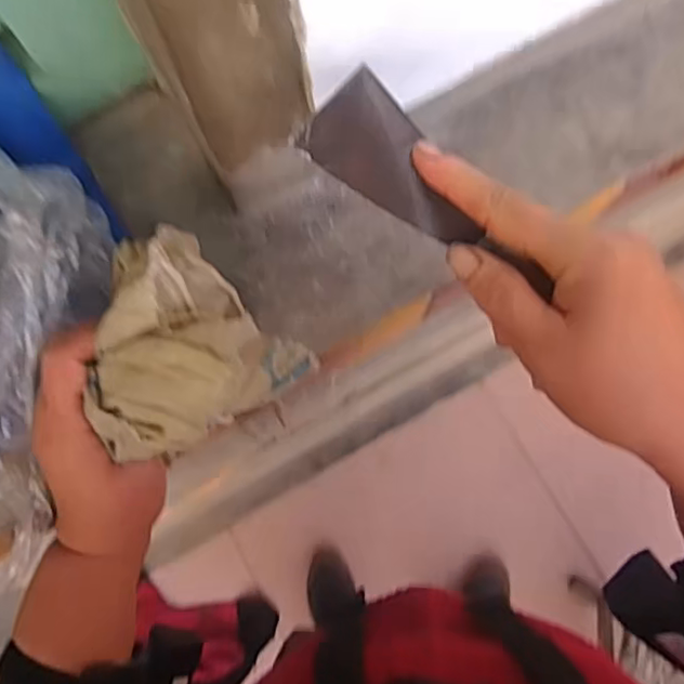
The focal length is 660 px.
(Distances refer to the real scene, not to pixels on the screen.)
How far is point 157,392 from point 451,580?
4.102 ft

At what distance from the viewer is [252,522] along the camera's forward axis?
1.460 meters

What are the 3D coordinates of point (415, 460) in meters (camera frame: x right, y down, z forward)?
(0.162, 0.263, 1.466)

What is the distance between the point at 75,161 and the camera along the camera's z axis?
43.6cm

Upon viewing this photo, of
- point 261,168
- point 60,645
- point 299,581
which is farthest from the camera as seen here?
point 299,581

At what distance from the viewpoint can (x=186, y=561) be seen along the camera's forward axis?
144.4 cm

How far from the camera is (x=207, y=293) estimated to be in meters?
0.344

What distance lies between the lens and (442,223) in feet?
0.933

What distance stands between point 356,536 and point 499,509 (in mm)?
317

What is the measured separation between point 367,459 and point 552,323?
1.258 meters

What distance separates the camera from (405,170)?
28.6cm

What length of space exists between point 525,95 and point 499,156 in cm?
5.3

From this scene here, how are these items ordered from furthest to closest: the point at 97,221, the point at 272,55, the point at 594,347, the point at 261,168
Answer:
the point at 261,168 → the point at 97,221 → the point at 272,55 → the point at 594,347

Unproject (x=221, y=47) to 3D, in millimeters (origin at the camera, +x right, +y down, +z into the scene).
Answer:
(-53, -129, 288)

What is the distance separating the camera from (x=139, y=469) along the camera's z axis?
0.343 metres

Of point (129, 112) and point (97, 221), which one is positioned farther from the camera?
point (129, 112)

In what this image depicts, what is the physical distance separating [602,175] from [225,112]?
10.41 inches

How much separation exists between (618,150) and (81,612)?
43.7 centimetres

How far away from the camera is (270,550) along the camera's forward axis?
143.7cm

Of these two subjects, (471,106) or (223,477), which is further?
(223,477)

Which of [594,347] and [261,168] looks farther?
[261,168]

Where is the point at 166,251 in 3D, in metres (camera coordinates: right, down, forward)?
(-0.087, -0.045, 0.328)

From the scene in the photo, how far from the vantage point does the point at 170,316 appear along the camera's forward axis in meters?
0.338
